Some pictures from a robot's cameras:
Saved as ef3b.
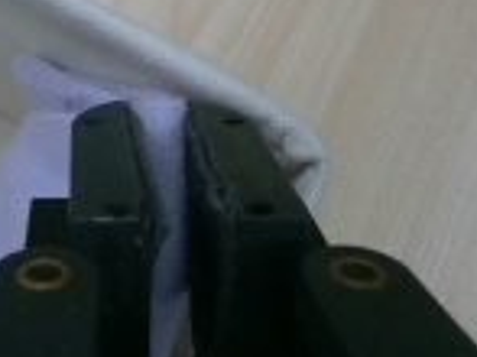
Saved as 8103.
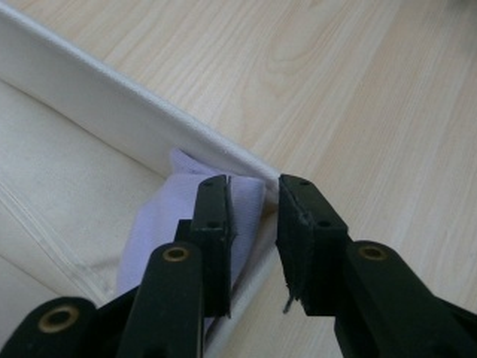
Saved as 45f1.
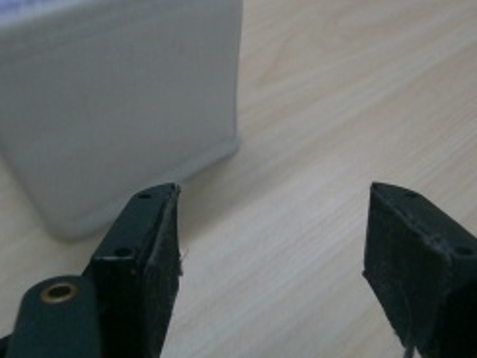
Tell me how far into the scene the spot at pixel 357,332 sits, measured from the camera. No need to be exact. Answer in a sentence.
The distance from the camera to the spot at pixel 357,332 is 17 centimeters.
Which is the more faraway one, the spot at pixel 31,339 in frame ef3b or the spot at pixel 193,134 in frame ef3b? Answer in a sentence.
Ranking the spot at pixel 31,339 in frame ef3b and the spot at pixel 193,134 in frame ef3b by depth, the farther comes out as the spot at pixel 193,134 in frame ef3b.
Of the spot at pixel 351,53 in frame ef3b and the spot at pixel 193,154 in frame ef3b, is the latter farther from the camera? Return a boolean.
false
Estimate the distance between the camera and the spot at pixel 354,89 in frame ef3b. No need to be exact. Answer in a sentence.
The spot at pixel 354,89 in frame ef3b is at a depth of 24 centimeters.
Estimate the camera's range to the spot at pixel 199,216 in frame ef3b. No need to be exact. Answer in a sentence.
Seen from the camera, the spot at pixel 199,216 in frame ef3b lies at a depth of 9 centimeters.
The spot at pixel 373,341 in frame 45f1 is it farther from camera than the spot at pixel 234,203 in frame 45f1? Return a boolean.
false
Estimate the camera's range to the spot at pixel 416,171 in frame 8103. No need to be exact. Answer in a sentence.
The spot at pixel 416,171 in frame 8103 lies at roughly 25 centimeters from the camera.
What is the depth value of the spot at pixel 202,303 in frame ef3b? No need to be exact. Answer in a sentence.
The spot at pixel 202,303 in frame ef3b appears at a camera distance of 9 centimeters.
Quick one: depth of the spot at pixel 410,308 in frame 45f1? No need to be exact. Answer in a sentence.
In camera coordinates, the spot at pixel 410,308 in frame 45f1 has a depth of 8 centimeters.
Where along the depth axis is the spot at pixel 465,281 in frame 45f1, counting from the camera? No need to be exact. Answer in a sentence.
Relative to the camera, the spot at pixel 465,281 in frame 45f1 sits at a depth of 7 centimeters.
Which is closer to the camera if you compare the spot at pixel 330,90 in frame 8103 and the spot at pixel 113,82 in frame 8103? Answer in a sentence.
Measured from the camera, the closer of the spot at pixel 330,90 in frame 8103 and the spot at pixel 113,82 in frame 8103 is the spot at pixel 113,82 in frame 8103.
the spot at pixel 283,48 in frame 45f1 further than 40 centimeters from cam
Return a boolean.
false
